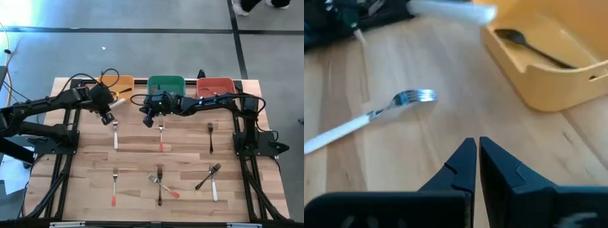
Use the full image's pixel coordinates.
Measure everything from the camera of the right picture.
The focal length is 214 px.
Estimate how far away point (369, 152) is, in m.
0.239
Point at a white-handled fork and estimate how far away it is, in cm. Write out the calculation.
Position in the image: (367, 117)
Edges: (305, 143), (433, 90)
Apparent size = √((433 - 305)² + (143 - 90)²) = 139 px
Actual size ≈ 16.5 cm
Distance from the camera = focal length × actual size / apparent size = 214 × 16.5 / 139 = 25.4 cm
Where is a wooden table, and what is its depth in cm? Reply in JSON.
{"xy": [406, 163], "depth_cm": 22.6}
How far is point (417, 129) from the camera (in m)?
0.250
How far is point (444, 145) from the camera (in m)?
0.234
